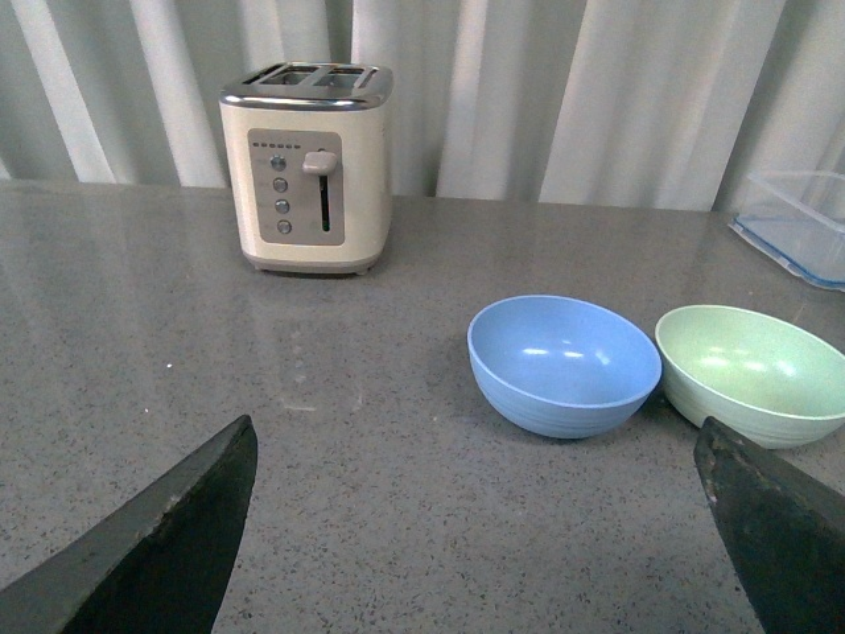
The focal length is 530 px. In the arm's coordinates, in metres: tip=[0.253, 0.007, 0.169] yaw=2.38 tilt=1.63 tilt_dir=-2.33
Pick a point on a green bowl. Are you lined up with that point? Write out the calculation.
Green bowl: at (751, 373)
Where the gripper would land if it went straight down: below the picture
Offset right in the picture ≈ 0.257 m
Offset up in the picture ≈ 0.270 m
Picture right, in the arm's axes = (cos(yaw), sin(yaw)) = (cos(2.38), sin(2.38)) = (-0.724, 0.690)
Picture up, in the arm's axes = (-sin(yaw), cos(yaw)) = (-0.690, -0.724)
Move = offset right * picture right + offset up * picture up = 0.257 * (-0.724, 0.690) + 0.270 * (-0.690, -0.724) = (-0.372, -0.018) m
Goal = tip + move = (0.253, 0.007) + (-0.372, -0.018) = (-0.119, -0.011) m
Distance to move = sqrt((-0.372)^2 + (-0.018)^2) = 0.372 m
Lined up (within 0.02 m)? 0.372 >= 0.02, so no
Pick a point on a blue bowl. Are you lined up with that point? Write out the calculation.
Blue bowl: at (564, 363)
Where the gripper would land if it went straight down: below the picture
Offset right in the picture ≈ 0.108 m
Offset up in the picture ≈ 0.275 m
Picture right, in the arm's axes = (cos(yaw), sin(yaw)) = (cos(2.38), sin(2.38)) = (-0.724, 0.690)
Picture up, in the arm's axes = (-sin(yaw), cos(yaw)) = (-0.690, -0.724)
Move = offset right * picture right + offset up * picture up = 0.108 * (-0.724, 0.690) + 0.275 * (-0.690, -0.724) = (-0.268, -0.125) m
Goal = tip + move = (0.253, 0.007) + (-0.268, -0.125) = (-0.015, -0.118) m
Distance to move = sqrt((-0.268)^2 + (-0.125)^2) = 0.296 m
Lined up (within 0.02 m)? 0.296 >= 0.02, so no
